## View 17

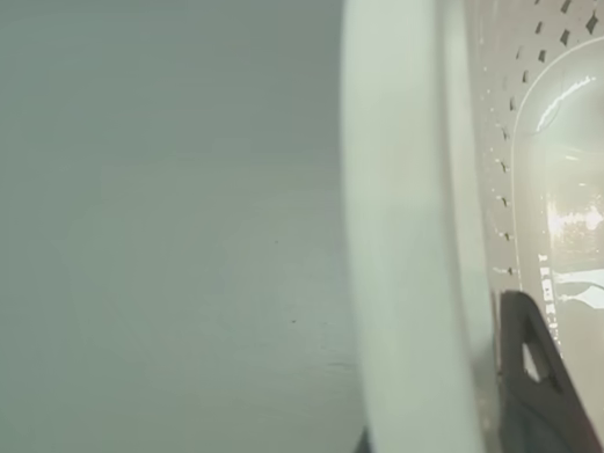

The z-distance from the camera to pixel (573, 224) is 0.182 metres.
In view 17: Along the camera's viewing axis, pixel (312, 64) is 0.234 metres out.
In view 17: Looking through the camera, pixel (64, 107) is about 0.255 metres away.
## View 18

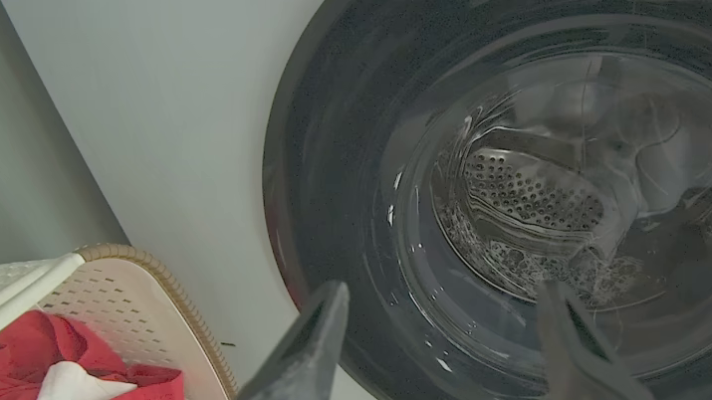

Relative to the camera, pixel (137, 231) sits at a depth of 0.484 metres.
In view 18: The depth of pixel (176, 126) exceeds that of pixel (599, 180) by 0.060 metres.
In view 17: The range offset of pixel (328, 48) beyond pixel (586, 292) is 0.056 metres.
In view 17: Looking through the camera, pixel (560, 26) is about 0.176 metres away.
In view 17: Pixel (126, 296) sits 0.245 metres from the camera.
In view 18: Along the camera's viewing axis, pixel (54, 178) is 0.516 metres out.
